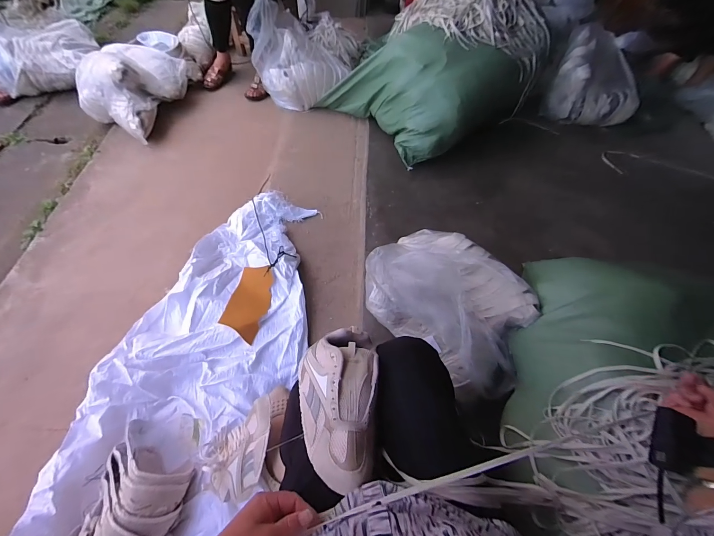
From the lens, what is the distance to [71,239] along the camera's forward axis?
3.763 ft

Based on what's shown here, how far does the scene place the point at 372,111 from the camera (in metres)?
1.391

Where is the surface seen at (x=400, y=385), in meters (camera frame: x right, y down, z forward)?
(0.074, 0.202, 0.536)

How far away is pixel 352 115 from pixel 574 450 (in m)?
1.557

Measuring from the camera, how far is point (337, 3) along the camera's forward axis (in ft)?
6.990

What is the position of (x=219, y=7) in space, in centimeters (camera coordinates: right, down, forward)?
(-60.7, -115.3, 138.2)

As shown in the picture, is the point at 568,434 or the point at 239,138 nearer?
the point at 568,434

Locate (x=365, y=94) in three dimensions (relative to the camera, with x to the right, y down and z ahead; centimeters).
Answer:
(3.6, -76.2, 137.4)

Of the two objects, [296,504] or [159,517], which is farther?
[159,517]

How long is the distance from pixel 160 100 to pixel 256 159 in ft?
1.895

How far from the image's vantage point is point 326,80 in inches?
57.34

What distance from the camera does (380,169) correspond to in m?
1.364

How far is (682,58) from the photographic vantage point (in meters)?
1.844

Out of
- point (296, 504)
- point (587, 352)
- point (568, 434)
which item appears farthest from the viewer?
point (587, 352)

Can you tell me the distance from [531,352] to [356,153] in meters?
1.097

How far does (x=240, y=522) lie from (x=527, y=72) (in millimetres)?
1784

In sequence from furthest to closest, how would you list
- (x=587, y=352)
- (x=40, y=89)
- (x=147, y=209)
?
1. (x=40, y=89)
2. (x=147, y=209)
3. (x=587, y=352)

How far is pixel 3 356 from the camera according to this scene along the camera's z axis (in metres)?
0.881

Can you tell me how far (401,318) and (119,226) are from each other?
44.85 inches

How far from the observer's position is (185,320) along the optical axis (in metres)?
0.966

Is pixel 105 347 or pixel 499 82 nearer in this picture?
pixel 105 347

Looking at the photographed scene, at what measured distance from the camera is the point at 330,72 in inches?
57.35

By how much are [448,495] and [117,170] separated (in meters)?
1.666
